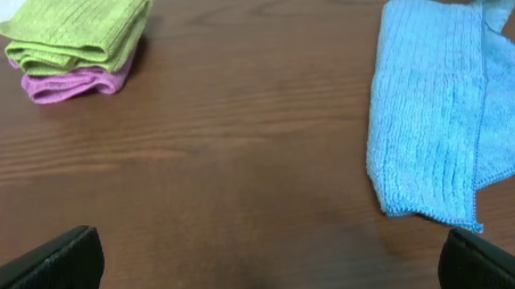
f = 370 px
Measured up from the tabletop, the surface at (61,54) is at 5.3 cm.
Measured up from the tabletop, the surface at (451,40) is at 2.2 cm.
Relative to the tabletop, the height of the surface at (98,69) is 3.0 cm.
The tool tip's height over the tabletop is 14.6 cm.
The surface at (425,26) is 2.3 cm above the tabletop.
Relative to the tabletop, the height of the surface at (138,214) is 0.0 cm.
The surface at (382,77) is 2.0 cm above the tabletop.
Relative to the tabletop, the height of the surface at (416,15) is 2.5 cm.
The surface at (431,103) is 1.7 cm above the tabletop.
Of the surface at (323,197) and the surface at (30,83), the surface at (323,197) is lower.
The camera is 23.4 cm above the tabletop.
